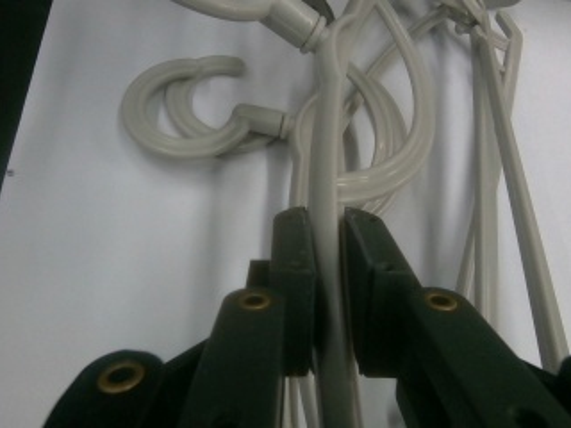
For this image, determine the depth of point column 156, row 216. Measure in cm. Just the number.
18.0
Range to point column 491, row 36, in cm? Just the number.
28.4
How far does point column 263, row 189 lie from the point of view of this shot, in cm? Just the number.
19.8
